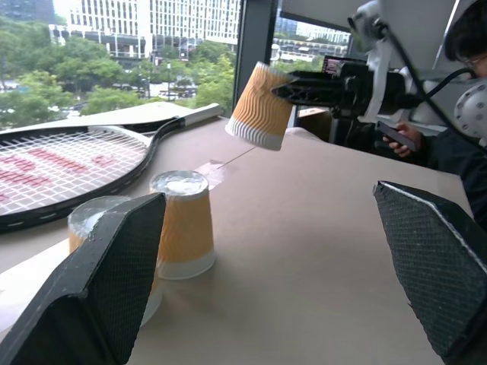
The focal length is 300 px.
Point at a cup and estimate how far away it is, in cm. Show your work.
Pixel: (186, 252)
Edge pixels: (178, 171), (188, 277)
Size in pixels = sqrt((188 - 178)^2 + (277 - 171)^2) = 106 px
Real size: about 10.1 cm
Distance = focal length * real size / size in pixels = 300 * 10.1 / 106 = 28.6 cm
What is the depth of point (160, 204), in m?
0.096
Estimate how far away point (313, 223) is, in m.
0.388
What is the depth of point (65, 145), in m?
0.496
